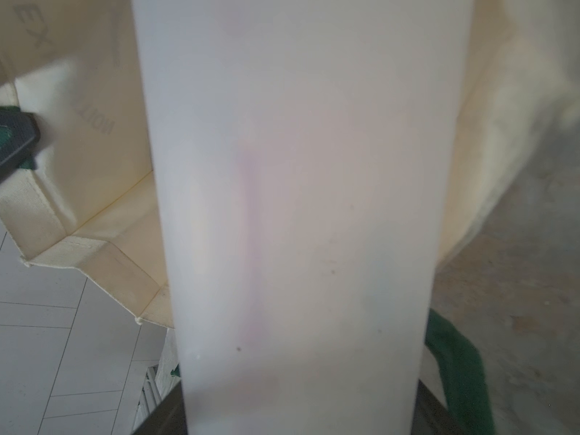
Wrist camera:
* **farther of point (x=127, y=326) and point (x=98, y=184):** point (x=127, y=326)
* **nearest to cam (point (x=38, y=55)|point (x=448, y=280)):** point (x=448, y=280)
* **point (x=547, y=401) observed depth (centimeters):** 9.0
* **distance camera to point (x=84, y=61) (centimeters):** 18.4
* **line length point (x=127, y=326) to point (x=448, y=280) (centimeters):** 66.0
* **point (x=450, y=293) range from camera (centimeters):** 12.8
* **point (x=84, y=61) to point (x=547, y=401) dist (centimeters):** 31.7
